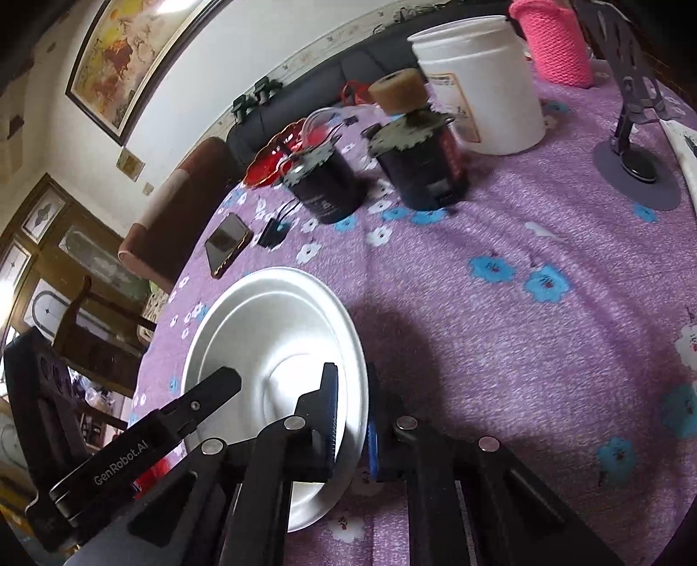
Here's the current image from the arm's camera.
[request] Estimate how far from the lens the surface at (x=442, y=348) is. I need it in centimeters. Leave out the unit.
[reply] 12.2
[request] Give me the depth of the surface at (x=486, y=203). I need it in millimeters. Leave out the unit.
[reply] 145
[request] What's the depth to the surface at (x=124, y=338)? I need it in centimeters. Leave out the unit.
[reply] 230.1
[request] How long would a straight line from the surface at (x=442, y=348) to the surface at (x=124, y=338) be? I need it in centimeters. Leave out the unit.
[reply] 340.4
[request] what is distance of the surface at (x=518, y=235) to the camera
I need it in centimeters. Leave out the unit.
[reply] 12.3
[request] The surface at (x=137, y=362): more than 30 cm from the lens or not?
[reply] yes
